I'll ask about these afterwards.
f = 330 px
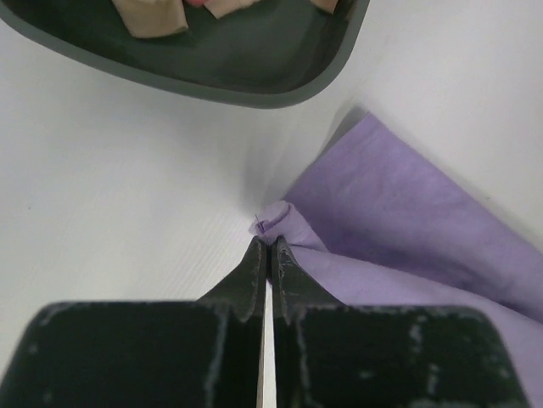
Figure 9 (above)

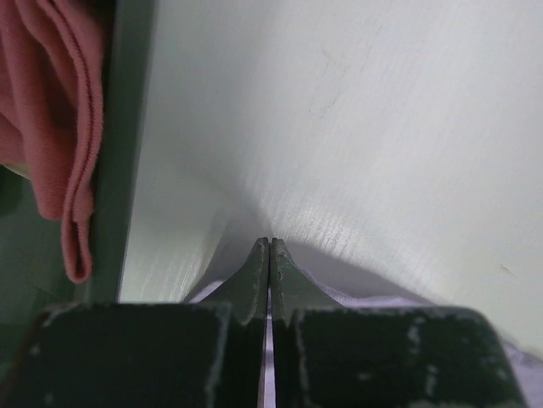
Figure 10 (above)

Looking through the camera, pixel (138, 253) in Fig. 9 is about 28.4 centimeters away.
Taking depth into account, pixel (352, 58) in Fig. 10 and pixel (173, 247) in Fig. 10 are 11.7 centimeters apart.
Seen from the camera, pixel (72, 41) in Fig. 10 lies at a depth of 7.0 centimeters.
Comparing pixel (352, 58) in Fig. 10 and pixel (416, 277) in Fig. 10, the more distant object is pixel (416, 277) in Fig. 10.
